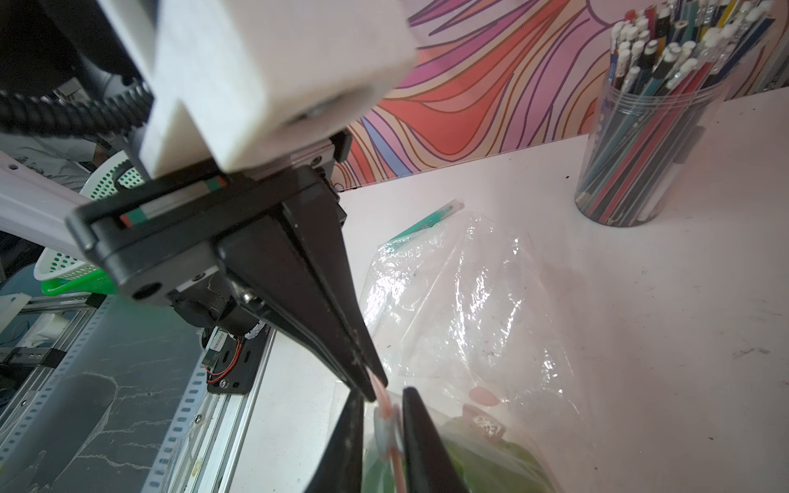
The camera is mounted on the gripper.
Q: how much do we shift the wrist sideways to center the fingers on the pen cup at 645,136
A: 240mm to the right, more or less.
Q: How far does the TCP still need to travel forward to reach the level of the pen cup at 645,136?
A: Roughly 207mm ahead of the tips.
Q: In the wrist image, what vertical offset does the pen cup at 645,136 have from the end effector's pointing axis?
A: 59mm up in the tool frame.
